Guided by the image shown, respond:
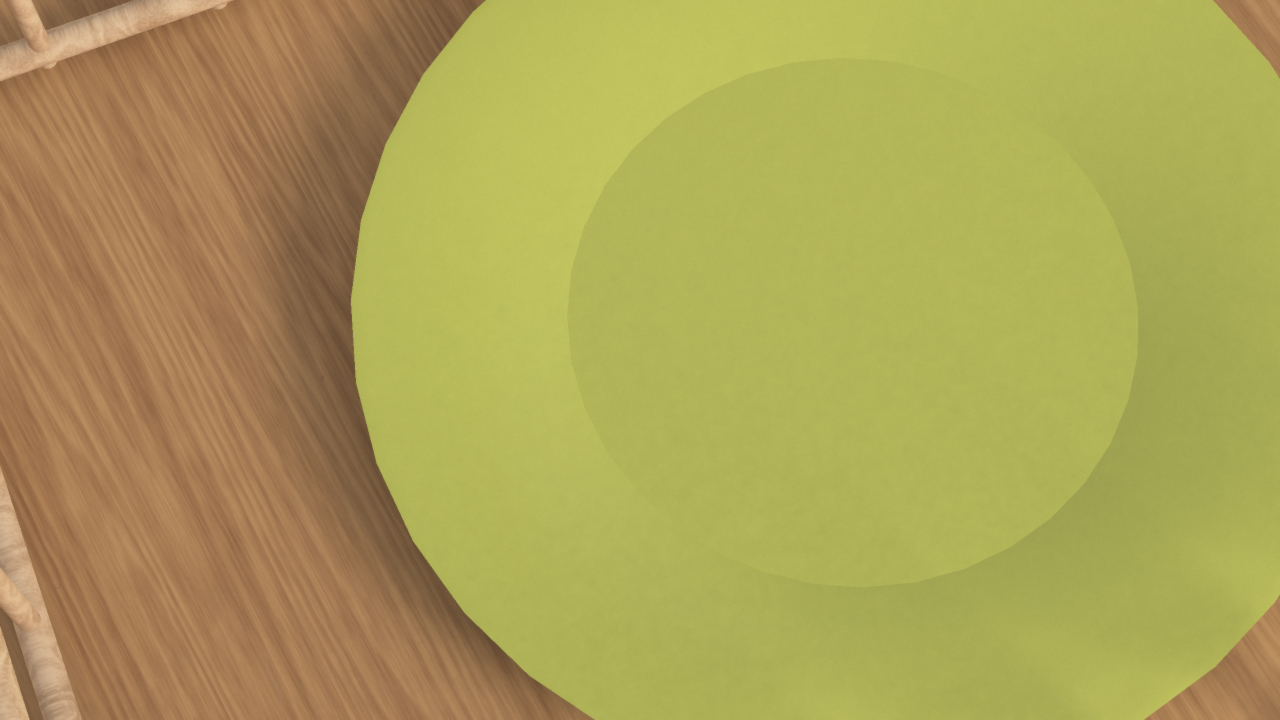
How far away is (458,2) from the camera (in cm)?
66.6

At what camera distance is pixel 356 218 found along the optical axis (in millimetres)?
645

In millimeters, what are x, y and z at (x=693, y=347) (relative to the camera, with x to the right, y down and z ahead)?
(13, -3, 627)

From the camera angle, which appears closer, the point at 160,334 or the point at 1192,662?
the point at 1192,662

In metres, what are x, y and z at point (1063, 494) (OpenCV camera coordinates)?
(0.099, 0.032, 0.613)

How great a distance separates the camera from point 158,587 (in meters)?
0.61

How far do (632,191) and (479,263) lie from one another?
0.04m

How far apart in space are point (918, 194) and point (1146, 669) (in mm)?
131

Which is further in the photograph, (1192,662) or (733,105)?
(733,105)

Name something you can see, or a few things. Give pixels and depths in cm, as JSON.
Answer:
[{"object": "plate", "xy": [836, 350], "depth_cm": 62.6}]

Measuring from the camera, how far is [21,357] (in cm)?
63.2

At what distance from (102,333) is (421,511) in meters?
0.10

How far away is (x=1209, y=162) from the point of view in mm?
635

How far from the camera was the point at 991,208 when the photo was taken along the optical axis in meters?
0.64

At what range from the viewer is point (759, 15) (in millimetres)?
654

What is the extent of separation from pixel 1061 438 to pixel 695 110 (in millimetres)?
122

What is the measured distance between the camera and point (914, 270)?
634 millimetres
